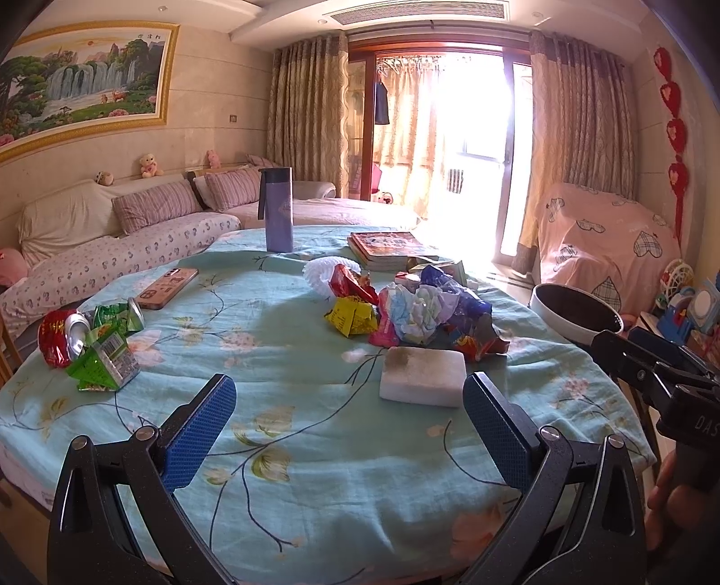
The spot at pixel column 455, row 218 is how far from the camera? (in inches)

135.3 inches

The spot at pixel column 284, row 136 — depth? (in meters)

2.635 meters

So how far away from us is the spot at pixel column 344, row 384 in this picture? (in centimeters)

26.3 centimeters

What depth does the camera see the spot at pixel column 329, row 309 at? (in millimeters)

400 millimeters

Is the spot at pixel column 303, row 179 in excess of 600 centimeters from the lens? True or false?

False

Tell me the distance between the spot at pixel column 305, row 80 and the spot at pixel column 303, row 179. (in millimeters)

1116 millimeters

